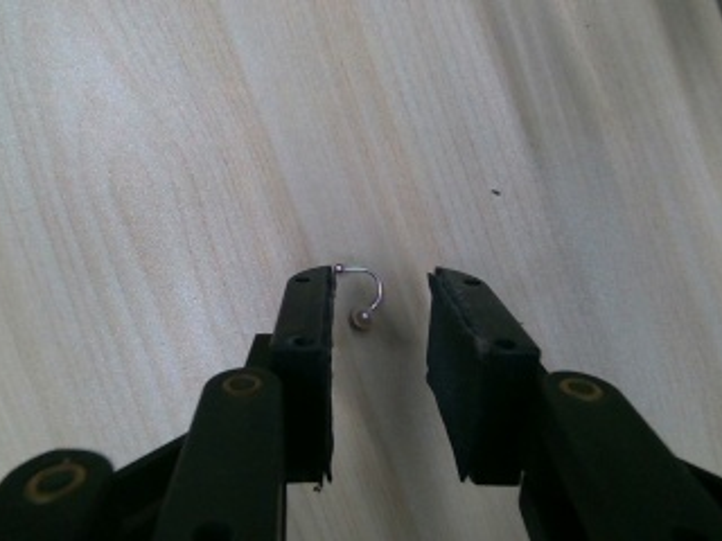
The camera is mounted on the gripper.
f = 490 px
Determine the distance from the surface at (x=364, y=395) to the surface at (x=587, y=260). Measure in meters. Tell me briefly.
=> The actual distance between the surface at (x=364, y=395) and the surface at (x=587, y=260) is close to 0.06m.
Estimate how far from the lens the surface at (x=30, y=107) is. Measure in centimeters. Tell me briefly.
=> Relative to the camera, the surface at (x=30, y=107) sits at a depth of 11cm.
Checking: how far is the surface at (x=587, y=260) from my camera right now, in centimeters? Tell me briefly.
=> The surface at (x=587, y=260) is at a depth of 12cm.
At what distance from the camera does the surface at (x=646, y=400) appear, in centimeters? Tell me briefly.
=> From the lens, the surface at (x=646, y=400) is about 12cm away.
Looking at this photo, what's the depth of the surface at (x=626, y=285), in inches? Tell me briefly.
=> The surface at (x=626, y=285) is at a depth of 5in.
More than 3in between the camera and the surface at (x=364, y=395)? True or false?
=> True
